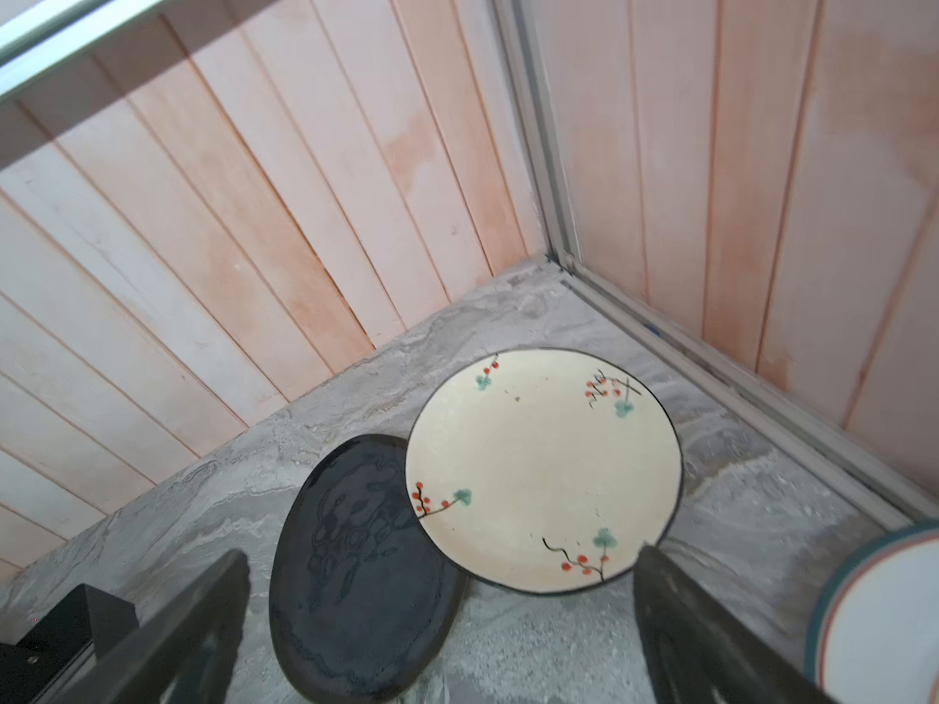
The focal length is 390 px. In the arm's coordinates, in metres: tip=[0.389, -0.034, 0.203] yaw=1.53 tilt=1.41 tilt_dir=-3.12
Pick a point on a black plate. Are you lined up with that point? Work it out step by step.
Black plate: pixel (367, 572)
Going straight down, the gripper lands: below the image
Offset right in the image ≈ -0.126 m
Offset up in the image ≈ 0.101 m
Image right, in the arm's axes = (cos(yaw), sin(yaw)) = (cos(1.53), sin(1.53)) = (0.041, 0.999)
Image up, in the arm's axes = (-sin(yaw), cos(yaw)) = (-0.999, 0.041)
Move = offset right · image right + offset up · image up = -0.126 · (0.041, 0.999) + 0.101 · (-0.999, 0.041) = (-0.106, -0.122) m
New position = tip + move = (0.389, -0.034) + (-0.106, -0.122) = (0.283, -0.156) m
Distance to move = √((-0.106)² + (-0.122)²) = 0.162 m
Lined up (within 0.02 m)? 0.162 ≥ 0.02, so no
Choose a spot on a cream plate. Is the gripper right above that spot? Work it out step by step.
Cream plate: pixel (543, 470)
Going straight down, the gripper lands: below the image
Offset right in the image ≈ 0.023 m
Offset up in the image ≈ 0.144 m
Image right, in the arm's axes = (cos(yaw), sin(yaw)) = (cos(1.53), sin(1.53)) = (0.041, 0.999)
Image up, in the arm's axes = (-sin(yaw), cos(yaw)) = (-0.999, 0.041)
Move = offset right · image right + offset up · image up = 0.023 · (0.041, 0.999) + 0.144 · (-0.999, 0.041) = (-0.143, 0.029) m
New position = tip + move = (0.389, -0.034) + (-0.143, 0.029) = (0.246, -0.005) m
Distance to move = √((-0.143)² + 0.029²) = 0.146 m
Lined up (within 0.02 m)? 0.146 ≥ 0.02, so no
